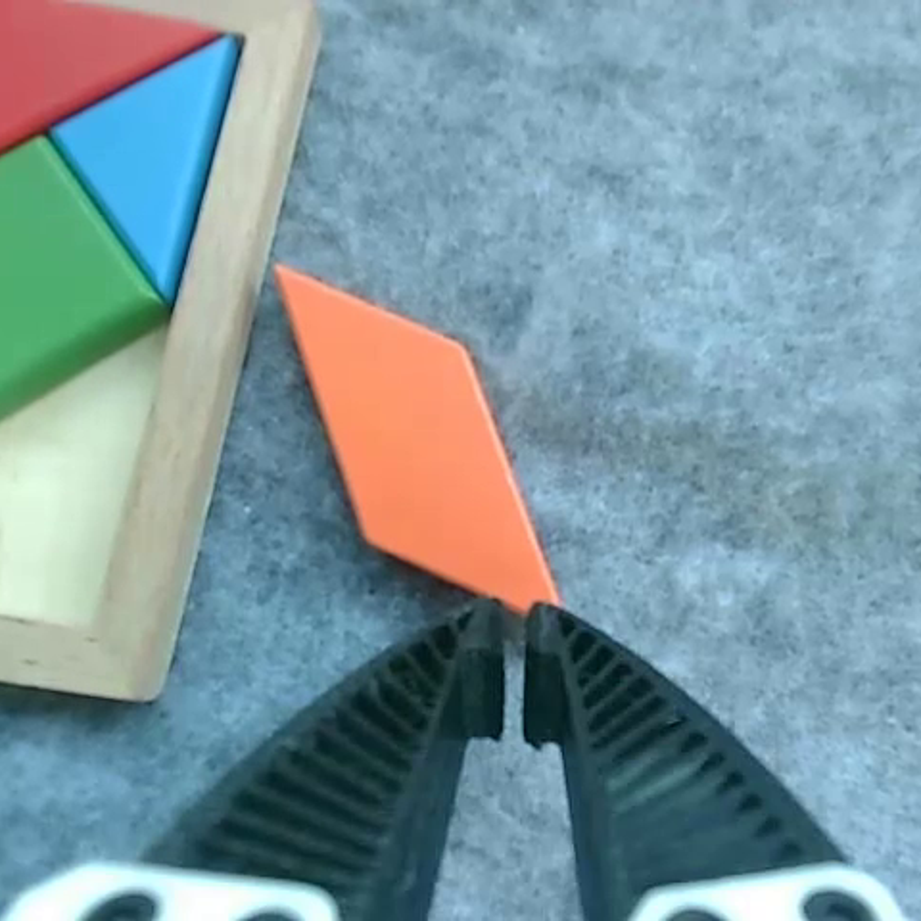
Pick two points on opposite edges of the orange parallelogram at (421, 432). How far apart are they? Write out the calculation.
Actual size ≈ 2.4 cm
Edge pixels: (340, 462), (488, 408)
Size in the image = √((488 − 340)² + (462 − 408)²) = 158 px
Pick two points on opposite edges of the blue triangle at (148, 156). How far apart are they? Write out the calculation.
Actual size ≈ 2.6 cm
Edge pixels: (52, 132), (208, 172)
Size in the image = √((208 − 52)² + (172 − 132)²) = 161 px
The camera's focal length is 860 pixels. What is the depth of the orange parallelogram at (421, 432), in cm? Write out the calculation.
Distance from the camera = focal length × actual size / size in the image = 860 × 2.4 / 158 = 13.1 cm
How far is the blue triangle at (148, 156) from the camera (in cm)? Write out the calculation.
Distance from the camera = focal length × actual size / size in the image = 860 × 2.6 / 161 = 13.9 cm
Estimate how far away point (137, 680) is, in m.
0.130
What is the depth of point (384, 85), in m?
0.159
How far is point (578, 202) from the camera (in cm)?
15.7
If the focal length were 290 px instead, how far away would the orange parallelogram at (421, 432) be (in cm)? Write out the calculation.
Distance from the camera = focal length × actual size / size in the image = 290 × 2.4 / 158 = 4.4 cm
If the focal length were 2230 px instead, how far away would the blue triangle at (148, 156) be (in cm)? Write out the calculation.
Distance from the camera = focal length × actual size / size in the image = 2230 × 2.6 / 161 = 36.0 cm
